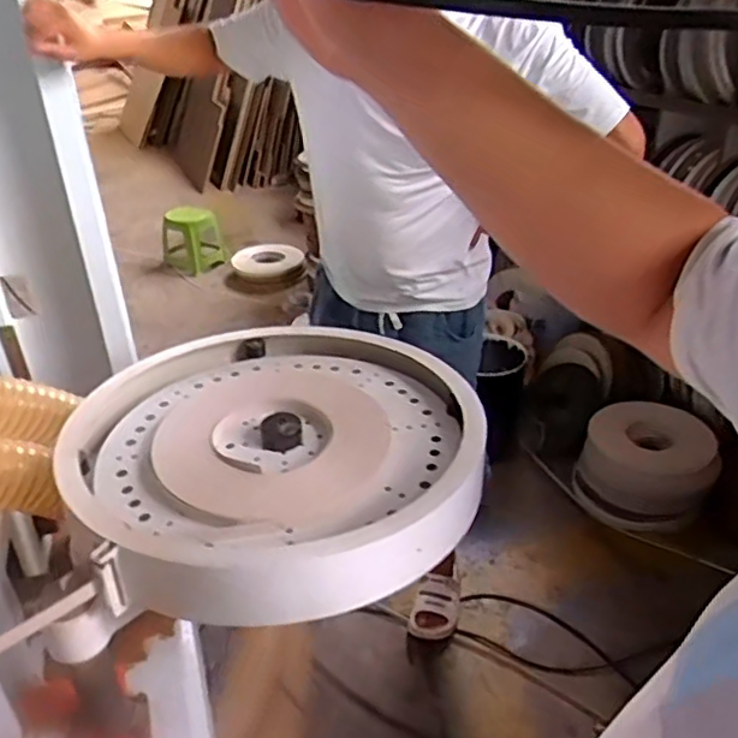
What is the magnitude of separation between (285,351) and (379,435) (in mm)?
337

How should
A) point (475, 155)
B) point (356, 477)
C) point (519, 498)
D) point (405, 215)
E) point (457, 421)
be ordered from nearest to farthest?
point (475, 155), point (356, 477), point (457, 421), point (405, 215), point (519, 498)

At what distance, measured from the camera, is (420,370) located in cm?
127.5

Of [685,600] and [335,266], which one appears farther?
[685,600]

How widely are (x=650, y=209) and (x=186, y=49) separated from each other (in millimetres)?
1204

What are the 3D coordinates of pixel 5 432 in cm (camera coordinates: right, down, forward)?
(-62.4, 10.8, 120.9)

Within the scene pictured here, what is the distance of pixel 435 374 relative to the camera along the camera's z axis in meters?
1.251

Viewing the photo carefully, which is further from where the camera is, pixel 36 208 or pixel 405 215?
pixel 36 208

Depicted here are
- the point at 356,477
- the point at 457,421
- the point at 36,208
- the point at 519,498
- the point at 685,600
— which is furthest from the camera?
the point at 519,498

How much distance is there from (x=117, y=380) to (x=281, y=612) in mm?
597

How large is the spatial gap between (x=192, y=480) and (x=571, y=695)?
3.945 feet

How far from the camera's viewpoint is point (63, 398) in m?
1.275

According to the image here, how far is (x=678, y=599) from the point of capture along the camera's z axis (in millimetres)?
2023

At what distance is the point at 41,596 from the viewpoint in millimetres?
1160

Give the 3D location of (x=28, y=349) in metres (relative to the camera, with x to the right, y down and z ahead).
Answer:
(-0.768, -0.045, 1.587)

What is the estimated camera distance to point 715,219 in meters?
0.428

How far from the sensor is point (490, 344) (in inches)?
101.23

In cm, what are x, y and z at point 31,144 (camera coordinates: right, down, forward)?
(-66.8, -44.4, 139.5)

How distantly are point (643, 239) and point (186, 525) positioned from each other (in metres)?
0.759

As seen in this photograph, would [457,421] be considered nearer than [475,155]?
No

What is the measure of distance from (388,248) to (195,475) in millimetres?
593

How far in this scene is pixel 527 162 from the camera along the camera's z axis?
39.3 cm

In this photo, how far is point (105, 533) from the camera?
35.08 inches
